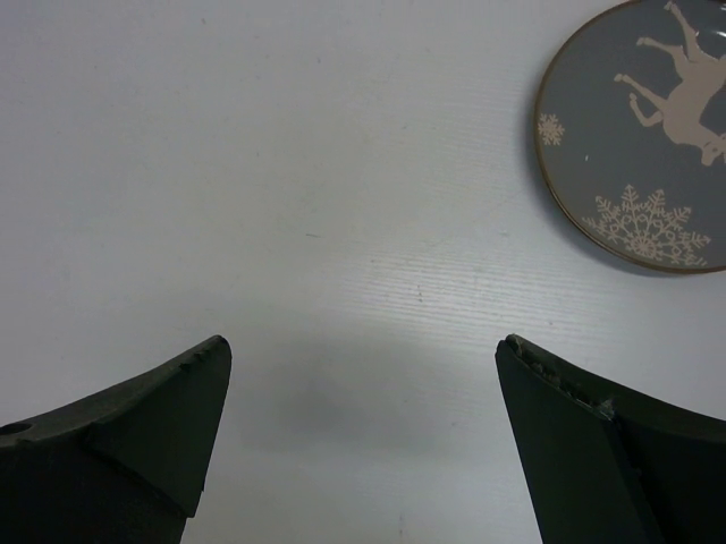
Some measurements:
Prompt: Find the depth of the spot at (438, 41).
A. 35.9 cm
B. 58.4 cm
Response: A

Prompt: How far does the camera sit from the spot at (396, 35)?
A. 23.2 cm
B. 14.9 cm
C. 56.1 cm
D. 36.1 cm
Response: D

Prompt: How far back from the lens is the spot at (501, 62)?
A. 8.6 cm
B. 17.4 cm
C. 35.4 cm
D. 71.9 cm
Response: C

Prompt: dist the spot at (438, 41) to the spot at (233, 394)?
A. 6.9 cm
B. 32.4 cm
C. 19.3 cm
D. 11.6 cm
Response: B

